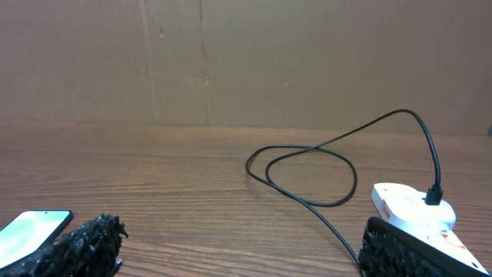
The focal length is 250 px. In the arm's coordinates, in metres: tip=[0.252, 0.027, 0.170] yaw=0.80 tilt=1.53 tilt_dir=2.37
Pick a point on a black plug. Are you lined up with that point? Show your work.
Black plug: pixel (434, 192)
Where the gripper would land if it went straight down: below the picture
Gap right in the picture ≈ 0.211 m
Gap up in the picture ≈ 0.153 m
Picture right, in the arm's axes = (cos(yaw), sin(yaw)) = (cos(0.80), sin(0.80)) = (0.697, 0.717)
Picture up, in the arm's axes = (-sin(yaw), cos(yaw)) = (-0.717, 0.697)
Move = gap right * picture right + gap up * picture up = 0.211 * (0.697, 0.717) + 0.153 * (-0.717, 0.697) = (0.037, 0.258) m
Goal = tip + move = (0.252, 0.027) + (0.037, 0.258) = (0.289, 0.285) m
Distance to move = sqrt(0.037^2 + 0.258^2) = 0.261 m
Lined up (within 0.02 m)? 0.261 >= 0.02, so no
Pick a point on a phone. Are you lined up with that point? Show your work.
Phone: pixel (33, 230)
Where the gripper would land if it went straight down: below the picture
Gap right in the picture ≈ -0.282 m
Gap up in the picture ≈ 0.165 m
Picture right, in the arm's axes = (cos(yaw), sin(yaw)) = (cos(0.80), sin(0.80)) = (0.697, 0.717)
Picture up, in the arm's axes = (-sin(yaw), cos(yaw)) = (-0.717, 0.697)
Move = gap right * picture right + gap up * picture up = -0.282 * (0.697, 0.717) + 0.165 * (-0.717, 0.697) = (-0.315, -0.087) m
Goal = tip + move = (0.252, 0.027) + (-0.315, -0.087) = (-0.063, -0.060) m
Distance to move = sqrt((-0.315)^2 + (-0.087)^2) = 0.327 m
Lined up (within 0.02 m)? 0.327 >= 0.02, so no
